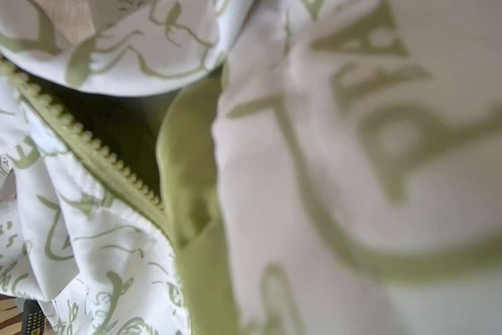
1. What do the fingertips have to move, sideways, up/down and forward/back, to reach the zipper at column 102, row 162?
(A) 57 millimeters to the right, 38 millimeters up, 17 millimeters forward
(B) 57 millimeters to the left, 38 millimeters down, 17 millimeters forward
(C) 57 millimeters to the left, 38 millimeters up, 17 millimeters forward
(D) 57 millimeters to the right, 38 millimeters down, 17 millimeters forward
(C) 57 millimeters to the left, 38 millimeters up, 17 millimeters forward
